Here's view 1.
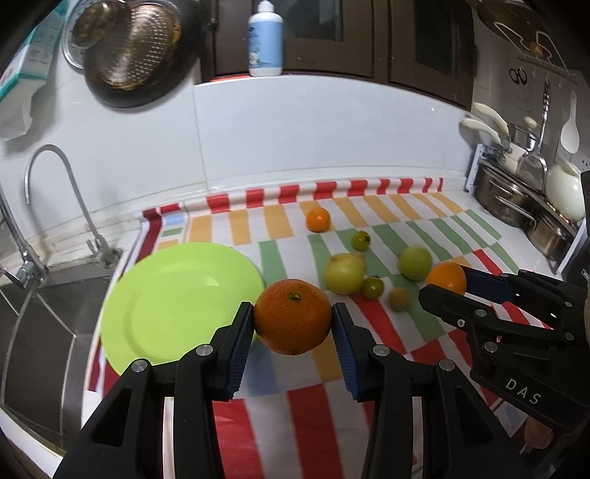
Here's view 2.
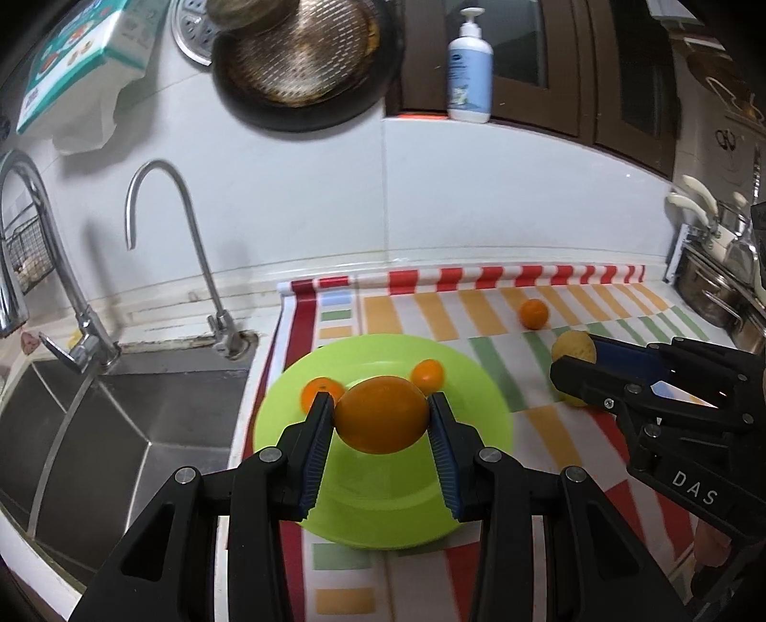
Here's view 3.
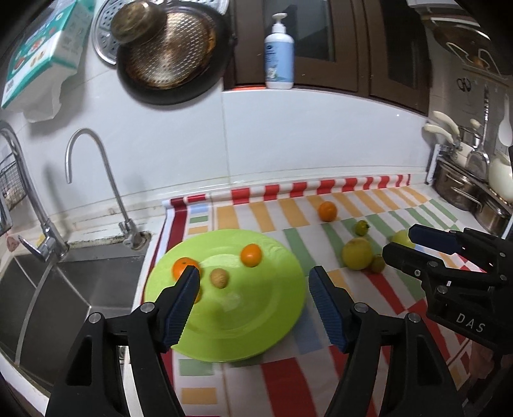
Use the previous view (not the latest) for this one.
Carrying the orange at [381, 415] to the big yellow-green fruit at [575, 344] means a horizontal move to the right in the frame.
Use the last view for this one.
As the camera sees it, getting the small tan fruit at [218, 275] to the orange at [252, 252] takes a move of 45 millimeters right, 27 millimeters up and 28 millimeters forward.
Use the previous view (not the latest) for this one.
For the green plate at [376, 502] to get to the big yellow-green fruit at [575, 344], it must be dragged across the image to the right.
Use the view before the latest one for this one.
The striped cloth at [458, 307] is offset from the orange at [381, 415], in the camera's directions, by 109 millimeters right, 57 millimeters up and 293 millimeters forward.
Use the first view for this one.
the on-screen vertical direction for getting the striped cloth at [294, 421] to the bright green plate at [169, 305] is up
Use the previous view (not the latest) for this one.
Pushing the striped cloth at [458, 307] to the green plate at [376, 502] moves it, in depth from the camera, closer
